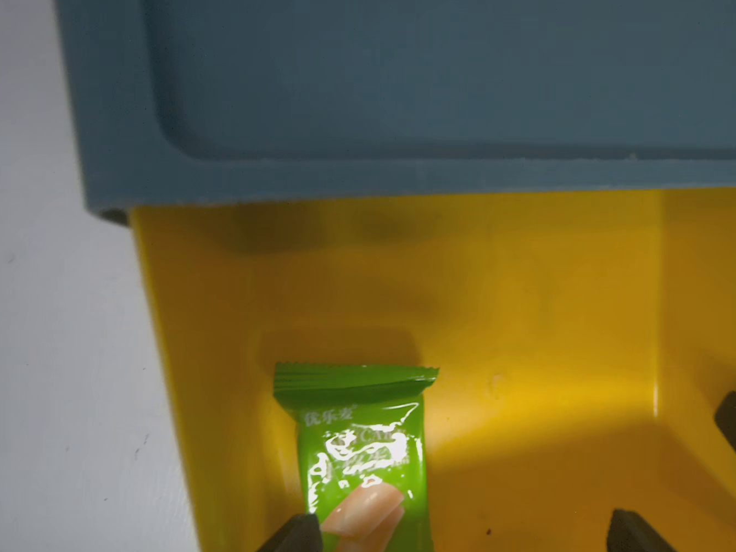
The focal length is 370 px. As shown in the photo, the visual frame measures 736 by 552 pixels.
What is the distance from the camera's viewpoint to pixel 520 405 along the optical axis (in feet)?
0.547

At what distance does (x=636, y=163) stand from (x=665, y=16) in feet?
0.126

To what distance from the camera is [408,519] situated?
14.8 cm

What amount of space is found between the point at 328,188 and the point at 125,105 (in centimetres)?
3.9

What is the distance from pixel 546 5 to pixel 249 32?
0.070 m

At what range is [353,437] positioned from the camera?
0.148 m

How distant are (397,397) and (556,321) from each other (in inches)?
3.37

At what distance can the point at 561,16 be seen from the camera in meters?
0.090

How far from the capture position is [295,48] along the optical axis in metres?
0.087

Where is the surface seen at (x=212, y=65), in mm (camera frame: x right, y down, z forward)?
(-30, -40, 86)

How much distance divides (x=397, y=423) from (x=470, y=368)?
0.044 m

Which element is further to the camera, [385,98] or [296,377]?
[296,377]

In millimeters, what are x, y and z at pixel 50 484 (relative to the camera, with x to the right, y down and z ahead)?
(-203, 129, 275)

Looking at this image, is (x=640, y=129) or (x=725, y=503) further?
(x=725, y=503)

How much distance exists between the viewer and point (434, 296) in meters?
0.165

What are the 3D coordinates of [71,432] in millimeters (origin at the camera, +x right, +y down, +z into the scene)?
(-191, 98, 277)

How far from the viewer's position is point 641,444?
164 mm

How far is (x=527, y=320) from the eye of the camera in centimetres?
16.6

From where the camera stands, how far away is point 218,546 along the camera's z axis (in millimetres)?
101

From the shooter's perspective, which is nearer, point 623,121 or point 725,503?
point 623,121
